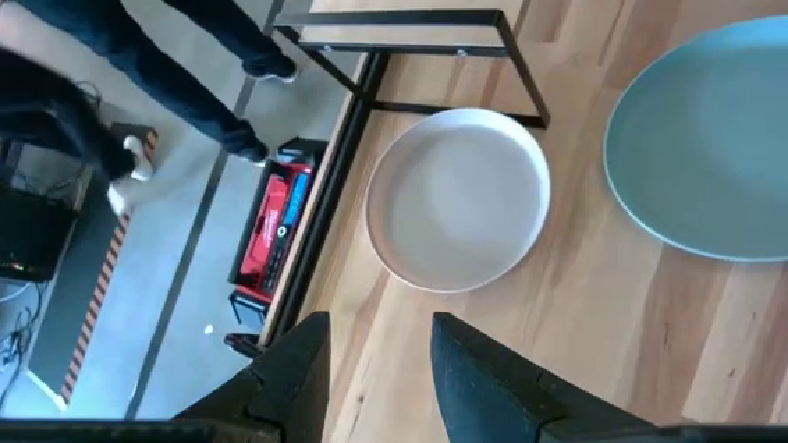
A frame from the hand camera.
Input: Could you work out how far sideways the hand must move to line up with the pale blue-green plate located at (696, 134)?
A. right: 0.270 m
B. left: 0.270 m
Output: A
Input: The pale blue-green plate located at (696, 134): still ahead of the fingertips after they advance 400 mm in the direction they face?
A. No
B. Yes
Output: A
